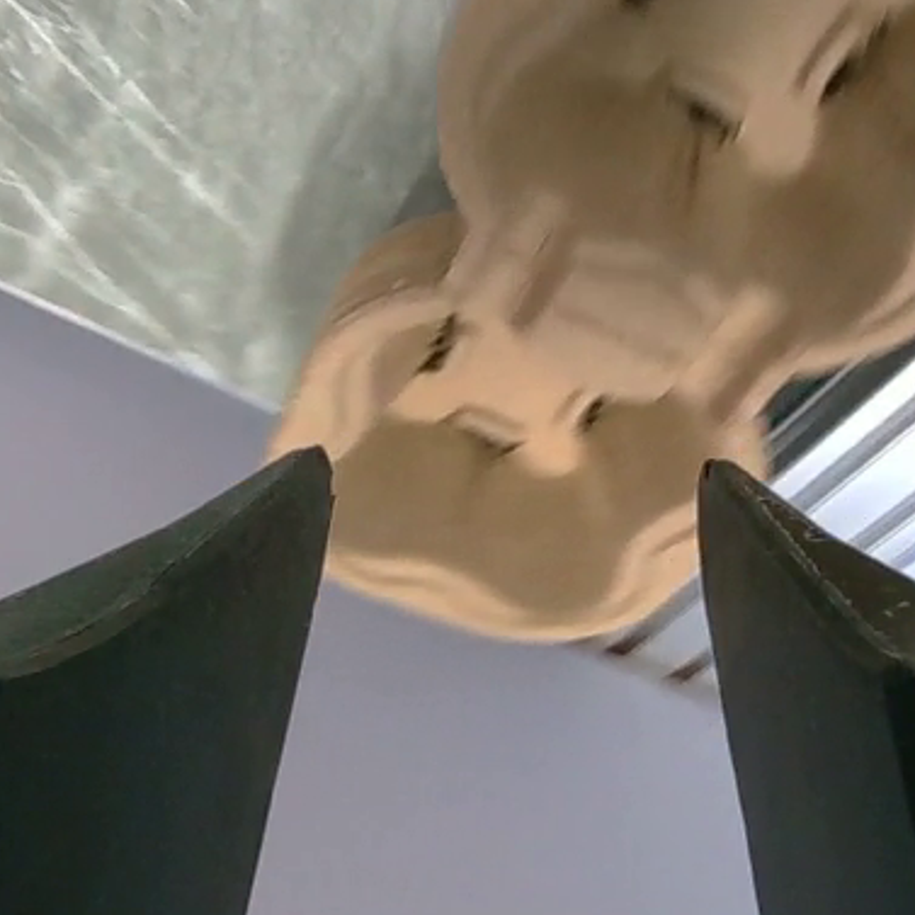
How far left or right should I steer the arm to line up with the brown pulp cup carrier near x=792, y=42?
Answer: 0.053 metres to the right.
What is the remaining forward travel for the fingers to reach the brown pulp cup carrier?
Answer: 0.089 metres.
